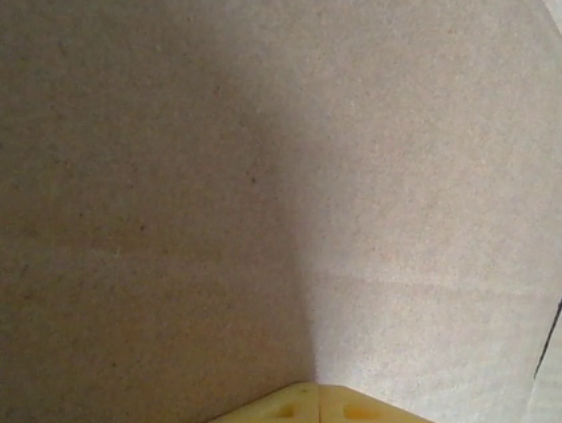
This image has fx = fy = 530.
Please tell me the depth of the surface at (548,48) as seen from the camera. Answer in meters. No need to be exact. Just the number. 0.13
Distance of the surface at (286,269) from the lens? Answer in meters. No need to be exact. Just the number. 0.08
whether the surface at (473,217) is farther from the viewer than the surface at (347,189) yes
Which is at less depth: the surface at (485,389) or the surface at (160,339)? surface at (160,339)
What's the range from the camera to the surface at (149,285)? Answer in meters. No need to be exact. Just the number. 0.06
